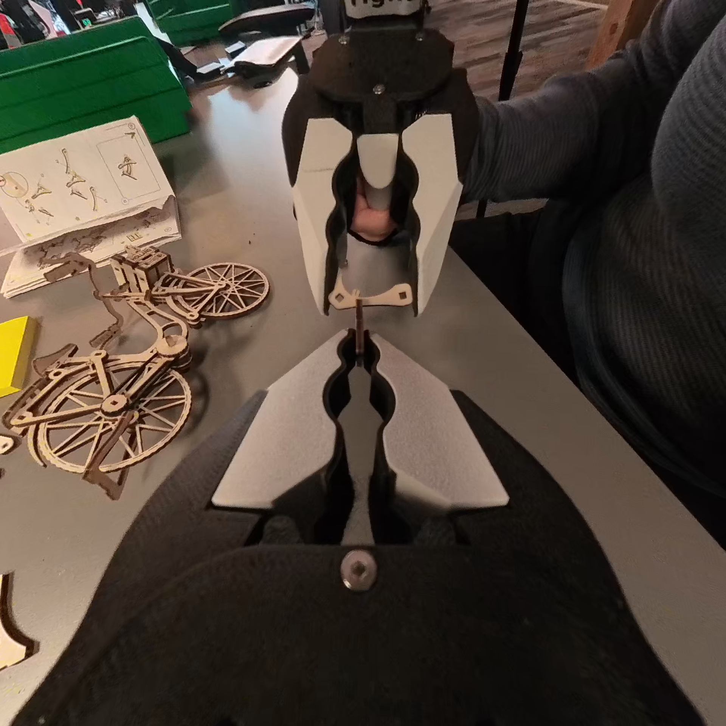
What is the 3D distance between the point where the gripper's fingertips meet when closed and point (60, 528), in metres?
0.19

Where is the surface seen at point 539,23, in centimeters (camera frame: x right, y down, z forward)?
(167.7, -323.0, 289.5)

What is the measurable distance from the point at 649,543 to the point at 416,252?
158mm

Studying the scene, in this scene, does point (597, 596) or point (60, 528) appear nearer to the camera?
point (597, 596)

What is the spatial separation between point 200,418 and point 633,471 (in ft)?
0.77

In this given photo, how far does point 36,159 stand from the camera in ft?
1.05

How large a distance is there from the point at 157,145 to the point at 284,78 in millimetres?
271

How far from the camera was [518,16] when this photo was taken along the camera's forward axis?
26.99 inches

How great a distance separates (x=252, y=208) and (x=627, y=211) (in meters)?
0.32

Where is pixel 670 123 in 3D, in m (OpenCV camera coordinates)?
(0.162, -0.126, 0.160)

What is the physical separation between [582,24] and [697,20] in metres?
4.21

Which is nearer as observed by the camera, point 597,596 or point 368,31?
point 597,596

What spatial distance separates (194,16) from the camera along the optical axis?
0.77 m

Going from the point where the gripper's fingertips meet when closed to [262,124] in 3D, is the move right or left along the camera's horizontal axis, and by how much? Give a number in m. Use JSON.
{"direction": "left", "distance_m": 0.146}

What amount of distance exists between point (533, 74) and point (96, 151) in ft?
10.17

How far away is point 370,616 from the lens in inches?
1.78

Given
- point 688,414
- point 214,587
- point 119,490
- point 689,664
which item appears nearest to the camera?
point 214,587

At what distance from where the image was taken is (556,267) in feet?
0.94

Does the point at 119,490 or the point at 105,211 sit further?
the point at 105,211

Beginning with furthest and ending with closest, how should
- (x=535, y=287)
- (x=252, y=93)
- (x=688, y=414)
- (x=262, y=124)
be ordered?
(x=252, y=93) → (x=262, y=124) → (x=535, y=287) → (x=688, y=414)

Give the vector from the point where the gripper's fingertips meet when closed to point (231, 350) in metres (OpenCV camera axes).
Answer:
(-0.093, 0.006, 0.063)

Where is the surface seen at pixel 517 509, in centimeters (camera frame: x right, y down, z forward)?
(3.2, 3.1, 6.3)

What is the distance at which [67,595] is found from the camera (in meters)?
0.14

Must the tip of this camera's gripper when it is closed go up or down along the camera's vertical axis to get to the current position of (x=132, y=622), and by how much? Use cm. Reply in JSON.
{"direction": "down", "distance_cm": 5.5}

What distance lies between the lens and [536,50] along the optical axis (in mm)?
2510

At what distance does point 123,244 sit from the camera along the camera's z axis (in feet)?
0.96

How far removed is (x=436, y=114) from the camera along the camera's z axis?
150 millimetres
